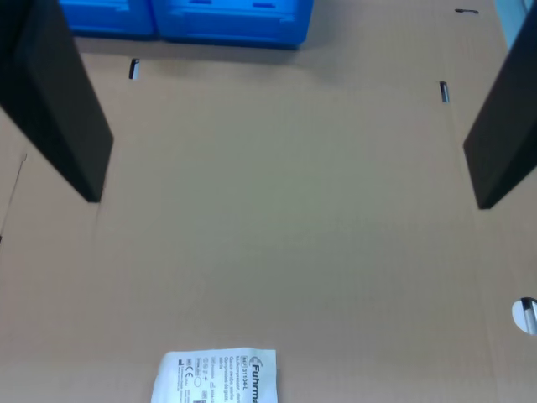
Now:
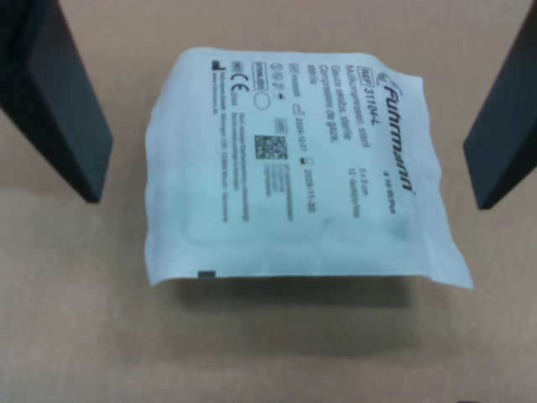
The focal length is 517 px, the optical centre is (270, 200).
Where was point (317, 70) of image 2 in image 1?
[223, 360]
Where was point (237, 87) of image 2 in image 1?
[188, 375]
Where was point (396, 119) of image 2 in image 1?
[256, 382]
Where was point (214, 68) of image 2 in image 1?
[179, 364]
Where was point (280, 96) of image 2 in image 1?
[205, 378]
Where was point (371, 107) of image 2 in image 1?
[244, 379]
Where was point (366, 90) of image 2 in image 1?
[243, 370]
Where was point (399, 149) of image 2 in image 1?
[256, 398]
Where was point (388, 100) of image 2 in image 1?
[253, 372]
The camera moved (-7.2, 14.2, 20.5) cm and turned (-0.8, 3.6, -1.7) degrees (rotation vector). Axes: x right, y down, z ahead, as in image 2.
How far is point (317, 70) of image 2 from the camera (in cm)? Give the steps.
Same point in image 1: (223, 360)
Lens distortion: small
With the camera's turn undone = (223, 360) rotated by (0.8, -3.6, 1.7) degrees = (186, 351)
Disparity in y = 351 - 70 = 281 px
Pixels from centre = 351 - 200 = 151 px
Depth = (focal length · move down - pixels from centre · move ahead) / disparity = (517 · 14.2 - 151 · 20.5) / 281 = (7341.4 - 3095.5) / 281 = 4245.9 / 281 = 15.1 cm
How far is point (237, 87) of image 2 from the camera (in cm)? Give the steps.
Same point in image 1: (188, 375)
Lens distortion: small
With the camera's turn undone = (188, 375) rotated by (0.8, -3.6, 1.7) degrees = (150, 366)
Disparity in y = 366 - 87 = 279 px
Pixels from centre = 366 - 200 = 166 px
Depth = (focal length · move down - pixels from centre · move ahead) / disparity = (517 · 14.2 - 166 · 20.5) / 279 = (7341.4 - 3403) / 279 = 3938.4 / 279 = 14.1 cm
